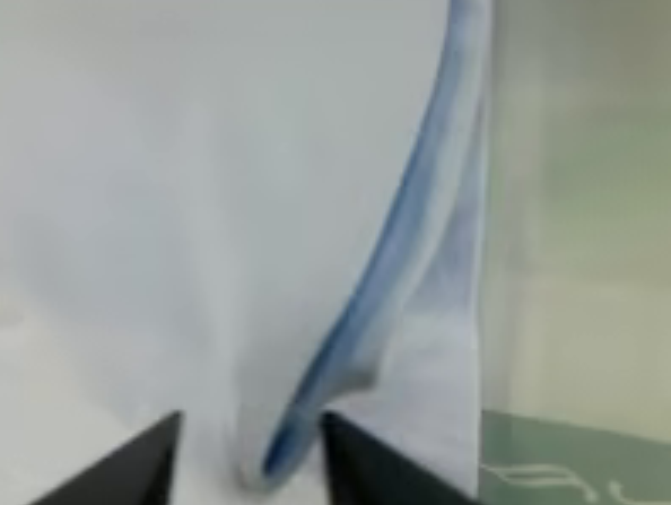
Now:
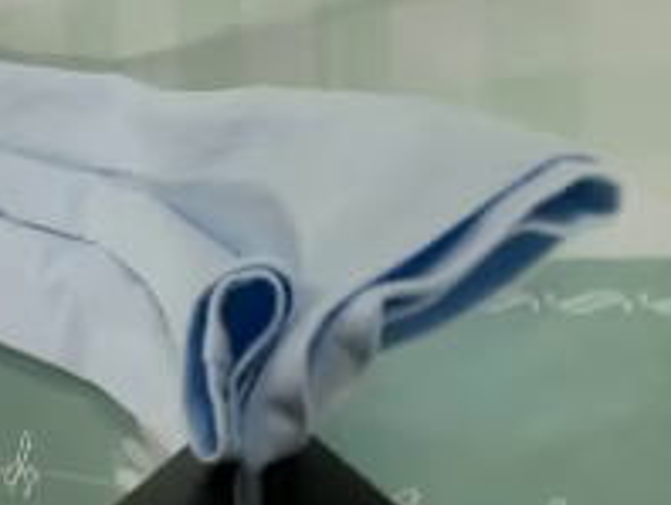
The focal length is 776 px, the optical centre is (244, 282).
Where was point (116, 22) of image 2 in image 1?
out of view
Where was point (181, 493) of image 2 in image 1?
on the gripper
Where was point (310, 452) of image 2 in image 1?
on the gripper
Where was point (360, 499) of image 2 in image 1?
on the gripper
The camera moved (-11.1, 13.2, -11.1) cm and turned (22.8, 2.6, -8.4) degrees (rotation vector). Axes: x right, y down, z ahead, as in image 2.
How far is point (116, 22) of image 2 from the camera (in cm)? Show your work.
In image 1: out of view, so can't triangulate
Estimated depth ≈ 41.8 cm
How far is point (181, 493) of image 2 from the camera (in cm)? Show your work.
In image 1: it moves with the camera, so can't triangulate
Estimated depth ≈ 14.3 cm
